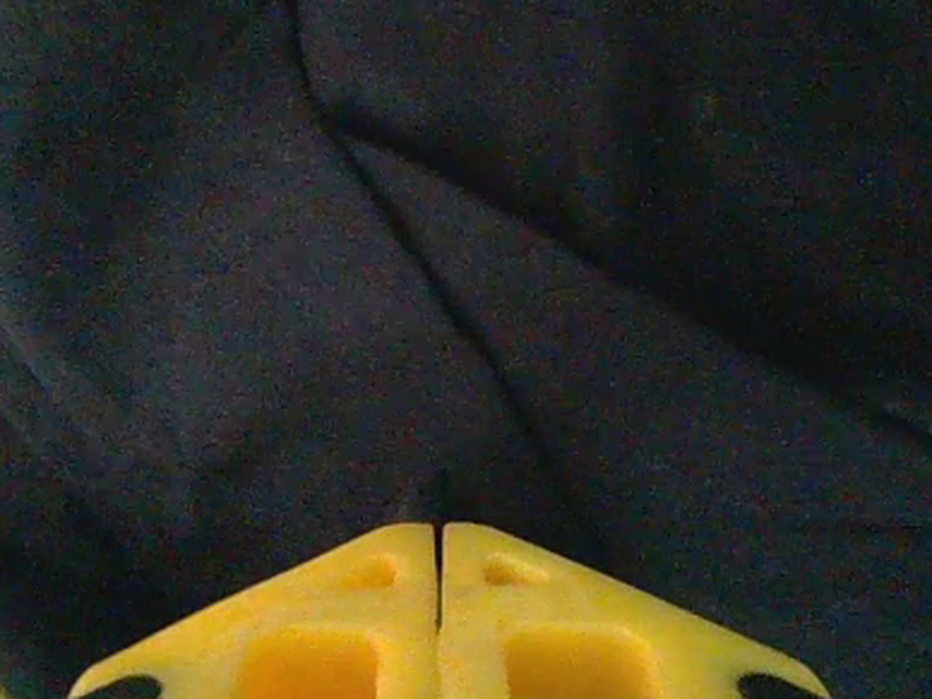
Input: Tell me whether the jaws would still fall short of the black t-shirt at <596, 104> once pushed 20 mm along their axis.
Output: yes
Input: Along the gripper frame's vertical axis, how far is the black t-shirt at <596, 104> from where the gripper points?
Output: 36 mm up
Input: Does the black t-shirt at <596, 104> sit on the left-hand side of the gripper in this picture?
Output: no
